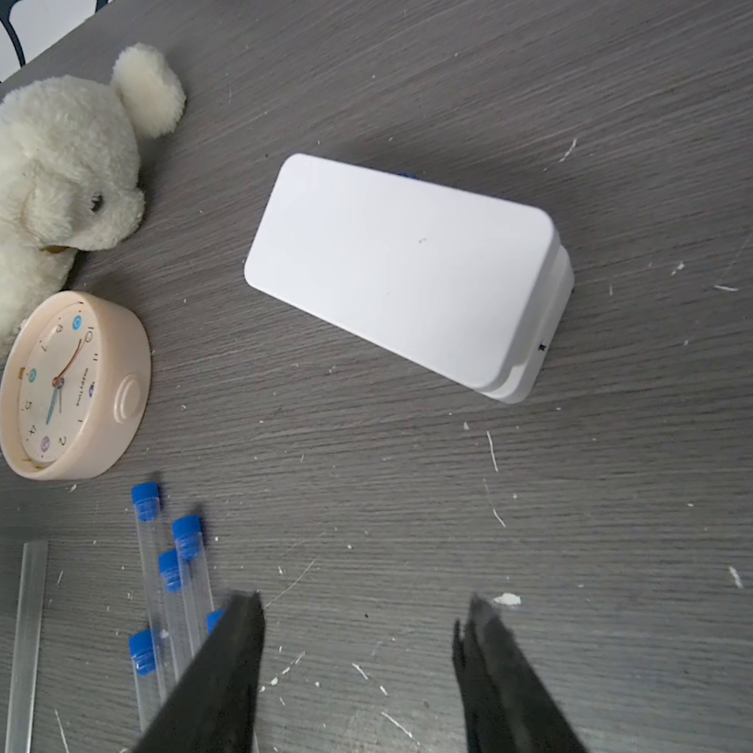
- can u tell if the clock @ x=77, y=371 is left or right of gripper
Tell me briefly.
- The clock @ x=77, y=371 lies to the gripper's left.
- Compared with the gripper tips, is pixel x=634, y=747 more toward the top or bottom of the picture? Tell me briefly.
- Pixel x=634, y=747 is closer to the bottom edge than the gripper tips.
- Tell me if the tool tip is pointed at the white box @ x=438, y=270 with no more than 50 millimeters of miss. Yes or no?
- yes
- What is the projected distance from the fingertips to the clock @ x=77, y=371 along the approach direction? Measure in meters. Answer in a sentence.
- The approach depth from the fingertips to the clock @ x=77, y=371 is about 0.236 meters.
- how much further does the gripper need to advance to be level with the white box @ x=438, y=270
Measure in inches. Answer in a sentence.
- Measured along the approach axis, the fingertips are short of the white box @ x=438, y=270 by 4.9 inches.
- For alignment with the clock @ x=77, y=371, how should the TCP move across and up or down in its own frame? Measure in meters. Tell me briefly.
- Go 0.207 meters to the left and 0.090 meters down.
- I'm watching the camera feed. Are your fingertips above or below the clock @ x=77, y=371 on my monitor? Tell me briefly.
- The fingertips appear below the clock @ x=77, y=371 in the image.
